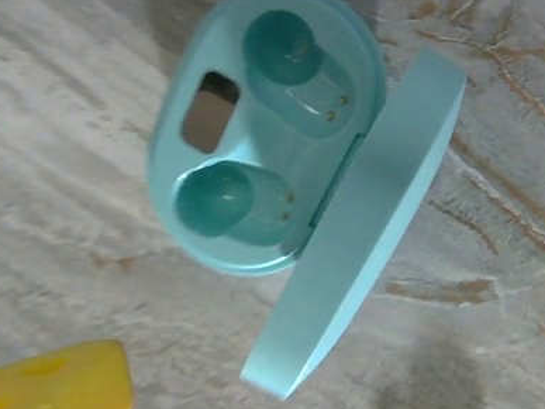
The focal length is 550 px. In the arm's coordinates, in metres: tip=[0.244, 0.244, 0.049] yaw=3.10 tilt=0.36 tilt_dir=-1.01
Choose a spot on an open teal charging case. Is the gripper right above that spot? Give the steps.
Open teal charging case: at (259, 127)
Where the gripper would land: (378, 289)
Error right in the picture ≈ -0.020 m
Error up in the picture ≈ 0.039 m
Picture right, in the arm's axes = (cos(yaw), sin(yaw)) = (cos(3.10), sin(3.10)) = (-0.999, 0.042)
Picture up, in the arm's axes = (-sin(yaw), cos(yaw)) = (-0.042, -0.999)
Move = error right * picture right + error up * picture up = -0.020 * (-0.999, 0.042) + 0.039 * (-0.042, -0.999) = (0.018, -0.040) m
Target = tip + move = (0.244, 0.244) + (0.018, -0.040) = (0.262, 0.204) m
Distance to move = sqrt(0.018^2 + (-0.040)^2) = 0.044 m
Lined up (within 0.02 m)? 0.044 >= 0.02, so no
